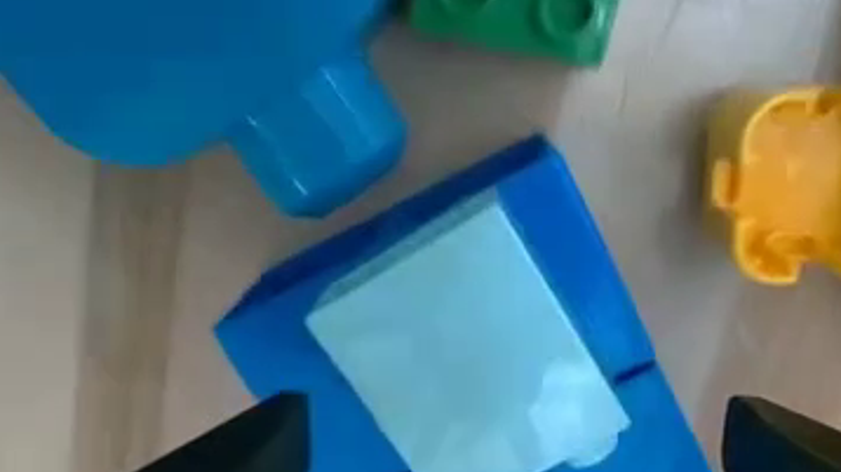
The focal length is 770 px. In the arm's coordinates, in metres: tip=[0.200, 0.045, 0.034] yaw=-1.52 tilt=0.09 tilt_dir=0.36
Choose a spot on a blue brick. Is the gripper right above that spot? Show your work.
Blue brick: pixel (485, 421)
Going straight down, the gripper lands at: (520, 404)
Offset right in the picture ≈ -0.005 m
Offset up in the picture ≈ -0.003 m
Picture right, in the arm's axes = (cos(yaw), sin(yaw)) = (cos(-1.52), sin(-1.52)) = (0.051, -0.999)
Picture up, in the arm's axes = (-sin(yaw), cos(yaw)) = (0.999, 0.051)
Move = offset right · picture right + offset up · picture up = -0.005 · (0.051, -0.999) + (-0.003) · (0.999, 0.051) = (-0.003, 0.005) m
Goal = tip + move = (0.200, 0.045) + (-0.003, 0.005) = (0.197, 0.050) m
Length of the move = √((-0.003)² + 0.005²) = 0.006 m
Lined up (within 0.02 m)? 0.006 < 0.02, so yes
